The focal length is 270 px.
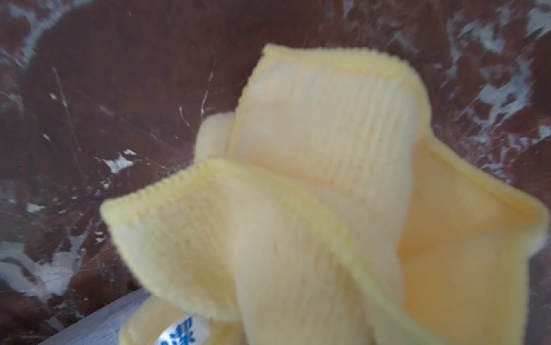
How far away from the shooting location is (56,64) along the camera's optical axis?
12.6 centimetres

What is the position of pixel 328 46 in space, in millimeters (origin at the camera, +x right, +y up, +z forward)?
(24, 53, 121)

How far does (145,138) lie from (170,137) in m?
0.012

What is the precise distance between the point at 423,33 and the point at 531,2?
4.9 centimetres

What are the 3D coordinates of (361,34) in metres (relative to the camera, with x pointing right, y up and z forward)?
(0.039, 0.058, 0.119)

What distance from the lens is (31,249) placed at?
0.507 feet

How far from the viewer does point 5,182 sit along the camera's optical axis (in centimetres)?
14.3

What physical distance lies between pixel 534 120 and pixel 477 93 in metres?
0.034

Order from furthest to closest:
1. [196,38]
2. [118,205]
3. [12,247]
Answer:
1. [12,247]
2. [196,38]
3. [118,205]

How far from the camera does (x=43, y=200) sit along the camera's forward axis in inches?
5.73

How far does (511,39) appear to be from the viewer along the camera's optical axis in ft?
0.387

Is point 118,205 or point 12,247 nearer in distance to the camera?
point 118,205

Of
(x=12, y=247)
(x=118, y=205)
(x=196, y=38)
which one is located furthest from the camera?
(x=12, y=247)

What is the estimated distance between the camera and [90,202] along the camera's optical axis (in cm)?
14.6

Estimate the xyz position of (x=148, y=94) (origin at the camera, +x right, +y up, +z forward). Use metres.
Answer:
(-0.058, 0.034, 0.129)

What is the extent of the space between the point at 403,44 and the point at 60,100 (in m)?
0.158

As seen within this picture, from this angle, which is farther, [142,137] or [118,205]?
[142,137]

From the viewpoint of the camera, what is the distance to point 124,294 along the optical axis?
0.534 feet

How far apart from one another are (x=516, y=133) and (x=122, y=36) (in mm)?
192

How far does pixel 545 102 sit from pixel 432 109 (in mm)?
57

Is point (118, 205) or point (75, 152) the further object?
point (75, 152)

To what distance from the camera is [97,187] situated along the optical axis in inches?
5.64

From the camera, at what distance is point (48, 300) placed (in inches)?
6.48
